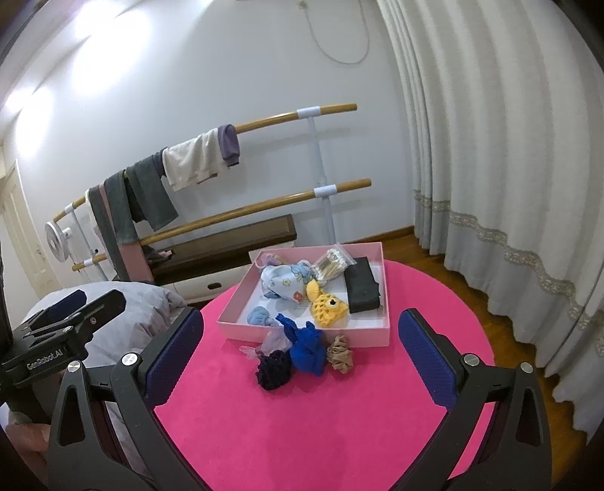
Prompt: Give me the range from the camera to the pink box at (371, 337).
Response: about 31.9 cm

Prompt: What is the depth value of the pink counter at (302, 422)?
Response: about 24.2 cm

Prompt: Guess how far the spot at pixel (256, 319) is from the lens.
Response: about 38.0 cm

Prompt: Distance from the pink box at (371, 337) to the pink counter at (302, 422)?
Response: about 16.1 cm

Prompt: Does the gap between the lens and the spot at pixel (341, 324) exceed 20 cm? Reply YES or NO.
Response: YES

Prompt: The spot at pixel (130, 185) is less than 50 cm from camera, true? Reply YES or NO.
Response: NO

